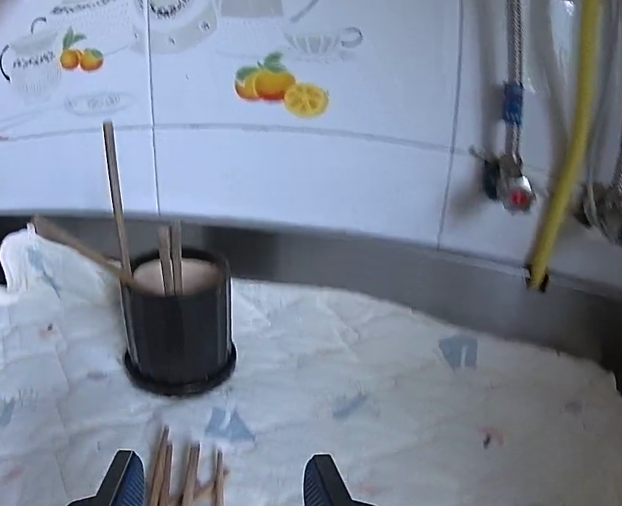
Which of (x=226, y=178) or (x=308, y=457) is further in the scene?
(x=226, y=178)

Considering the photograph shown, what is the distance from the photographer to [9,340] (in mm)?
434

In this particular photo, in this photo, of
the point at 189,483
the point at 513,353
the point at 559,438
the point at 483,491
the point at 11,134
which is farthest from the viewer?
the point at 11,134

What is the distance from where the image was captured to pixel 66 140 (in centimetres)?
50.5

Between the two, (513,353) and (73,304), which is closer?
(513,353)

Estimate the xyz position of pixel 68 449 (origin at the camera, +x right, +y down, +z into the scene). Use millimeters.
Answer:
(-200, 160, 305)

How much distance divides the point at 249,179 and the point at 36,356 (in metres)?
0.31

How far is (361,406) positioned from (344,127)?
28.1cm

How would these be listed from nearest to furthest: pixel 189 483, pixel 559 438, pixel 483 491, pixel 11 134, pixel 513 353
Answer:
pixel 189 483, pixel 483 491, pixel 559 438, pixel 513 353, pixel 11 134

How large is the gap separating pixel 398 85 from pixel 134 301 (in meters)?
0.34

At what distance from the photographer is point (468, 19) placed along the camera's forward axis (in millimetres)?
398

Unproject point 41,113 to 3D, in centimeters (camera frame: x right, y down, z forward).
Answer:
(-33.7, -20.2, 49.2)

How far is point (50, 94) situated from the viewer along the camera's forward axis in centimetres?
48.1

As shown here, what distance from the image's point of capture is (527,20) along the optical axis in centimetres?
38.5

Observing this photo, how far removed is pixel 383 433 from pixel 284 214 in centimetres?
26.2

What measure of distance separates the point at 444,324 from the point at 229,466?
28.3 centimetres

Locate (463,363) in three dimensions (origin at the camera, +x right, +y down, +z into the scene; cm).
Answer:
(16.7, 11.0, 45.2)

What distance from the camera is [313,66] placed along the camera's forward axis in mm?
442

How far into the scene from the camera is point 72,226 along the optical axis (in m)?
0.52

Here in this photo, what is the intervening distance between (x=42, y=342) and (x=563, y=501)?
1.850 feet

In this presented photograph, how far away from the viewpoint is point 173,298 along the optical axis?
35.1 centimetres

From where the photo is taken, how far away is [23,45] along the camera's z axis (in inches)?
17.91

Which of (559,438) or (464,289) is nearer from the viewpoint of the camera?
(559,438)
